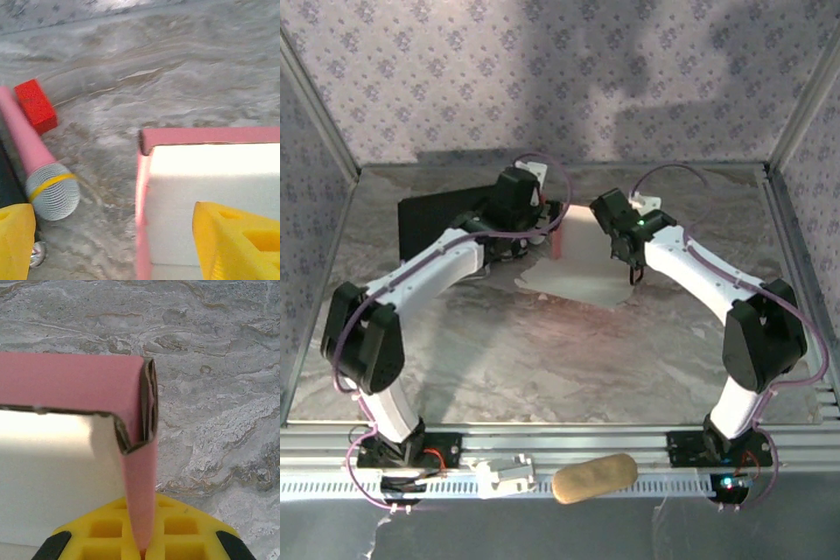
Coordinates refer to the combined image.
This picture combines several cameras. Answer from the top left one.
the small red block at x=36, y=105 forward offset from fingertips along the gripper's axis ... 21.9 cm
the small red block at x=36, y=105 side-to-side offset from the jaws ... 8.9 cm to the left
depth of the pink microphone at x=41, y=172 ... 25.8 cm
